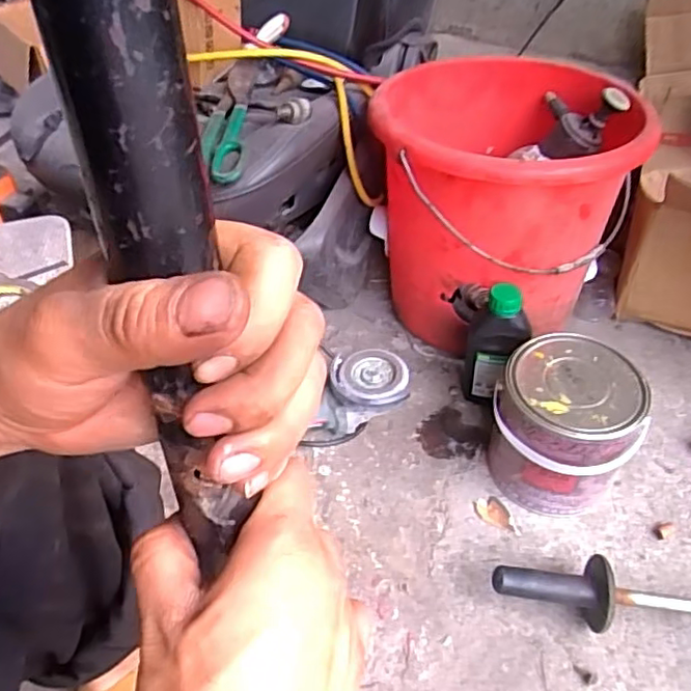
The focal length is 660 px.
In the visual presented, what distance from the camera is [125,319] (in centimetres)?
16.3

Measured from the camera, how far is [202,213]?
0.171 m

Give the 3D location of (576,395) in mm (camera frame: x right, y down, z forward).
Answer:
(255, 56, 723)

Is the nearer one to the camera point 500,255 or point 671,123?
point 500,255

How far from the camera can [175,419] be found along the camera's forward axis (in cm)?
20.6

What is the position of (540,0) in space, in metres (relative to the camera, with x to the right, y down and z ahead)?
(0.370, -0.657, 1.248)

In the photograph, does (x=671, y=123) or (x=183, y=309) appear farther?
(x=671, y=123)

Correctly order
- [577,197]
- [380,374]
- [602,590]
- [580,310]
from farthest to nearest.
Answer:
[580,310] > [380,374] > [577,197] > [602,590]

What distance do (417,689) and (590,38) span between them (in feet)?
3.822

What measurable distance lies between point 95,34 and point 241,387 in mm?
96

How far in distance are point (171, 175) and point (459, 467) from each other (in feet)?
2.431

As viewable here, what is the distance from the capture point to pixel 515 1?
1.281m

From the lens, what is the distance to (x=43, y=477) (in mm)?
339

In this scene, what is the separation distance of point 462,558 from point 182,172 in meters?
0.683

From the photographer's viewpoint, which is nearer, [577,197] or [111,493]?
[111,493]

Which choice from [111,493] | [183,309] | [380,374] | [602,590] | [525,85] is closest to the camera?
[183,309]

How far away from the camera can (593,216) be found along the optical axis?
800 mm

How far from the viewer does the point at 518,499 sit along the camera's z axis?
2.624 ft

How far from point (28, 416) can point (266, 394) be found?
74 millimetres

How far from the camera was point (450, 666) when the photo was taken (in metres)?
0.673

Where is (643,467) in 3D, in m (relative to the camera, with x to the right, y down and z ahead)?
(0.379, 0.155, 0.834)

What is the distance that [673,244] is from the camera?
0.894 metres

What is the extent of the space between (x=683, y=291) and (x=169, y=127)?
0.945 meters
